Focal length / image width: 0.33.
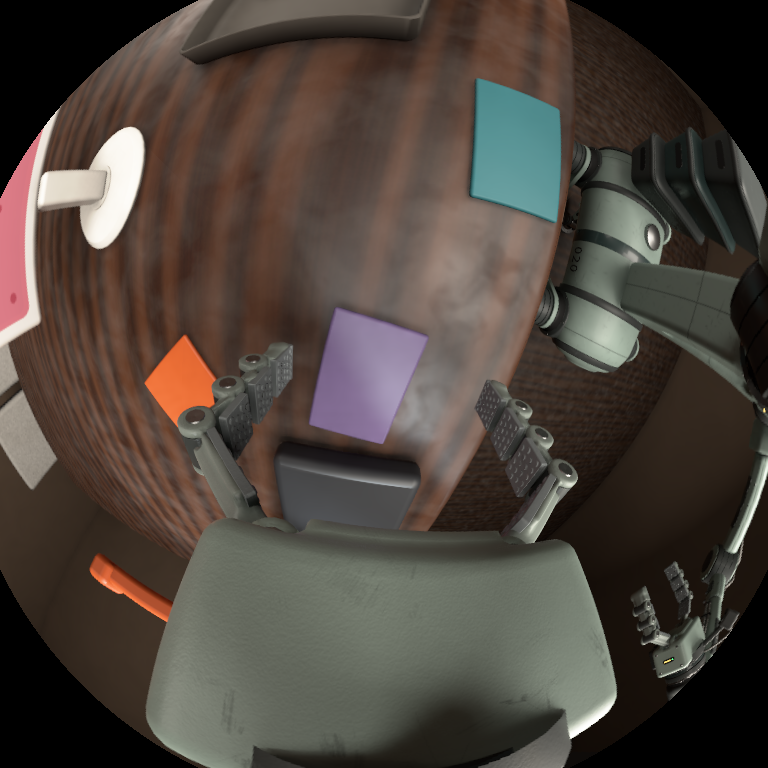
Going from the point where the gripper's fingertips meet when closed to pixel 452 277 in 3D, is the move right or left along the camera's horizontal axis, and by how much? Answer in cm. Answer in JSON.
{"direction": "right", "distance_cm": 4.0}

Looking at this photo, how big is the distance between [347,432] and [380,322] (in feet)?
0.31

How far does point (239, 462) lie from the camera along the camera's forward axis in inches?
9.36

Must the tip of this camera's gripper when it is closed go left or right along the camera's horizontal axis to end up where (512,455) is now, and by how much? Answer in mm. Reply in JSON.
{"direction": "right", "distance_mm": 62}

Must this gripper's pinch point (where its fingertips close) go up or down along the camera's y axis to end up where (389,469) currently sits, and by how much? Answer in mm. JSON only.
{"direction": "down", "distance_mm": 75}

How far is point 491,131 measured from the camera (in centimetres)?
9.3

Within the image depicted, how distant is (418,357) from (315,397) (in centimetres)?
8.2

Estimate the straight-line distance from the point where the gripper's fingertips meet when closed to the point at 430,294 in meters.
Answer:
0.06

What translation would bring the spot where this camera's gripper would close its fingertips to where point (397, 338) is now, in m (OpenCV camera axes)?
(0.005, -0.026, 0.015)

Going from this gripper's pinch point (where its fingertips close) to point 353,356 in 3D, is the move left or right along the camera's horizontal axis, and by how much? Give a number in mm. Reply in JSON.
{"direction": "left", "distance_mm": 24}

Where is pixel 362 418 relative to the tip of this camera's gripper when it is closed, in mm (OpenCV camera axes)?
(-20, 30, 48)

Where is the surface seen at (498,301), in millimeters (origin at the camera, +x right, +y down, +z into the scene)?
(77, -55, 155)

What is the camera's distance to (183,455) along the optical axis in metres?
0.24

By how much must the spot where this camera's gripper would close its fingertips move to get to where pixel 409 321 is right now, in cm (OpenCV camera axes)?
(1.3, -3.7, 1.5)

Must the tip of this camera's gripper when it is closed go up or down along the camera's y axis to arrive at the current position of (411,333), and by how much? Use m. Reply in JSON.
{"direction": "up", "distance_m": 0.029}

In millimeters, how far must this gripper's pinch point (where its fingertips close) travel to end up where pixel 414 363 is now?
31

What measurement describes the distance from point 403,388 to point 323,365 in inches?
2.32

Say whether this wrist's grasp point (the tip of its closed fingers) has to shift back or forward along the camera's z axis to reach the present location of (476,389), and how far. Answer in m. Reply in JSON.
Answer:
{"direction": "forward", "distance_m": 0.039}

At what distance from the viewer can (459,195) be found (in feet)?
0.40

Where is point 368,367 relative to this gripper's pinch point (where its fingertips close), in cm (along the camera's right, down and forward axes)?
(-1.4, -0.8, 2.6)
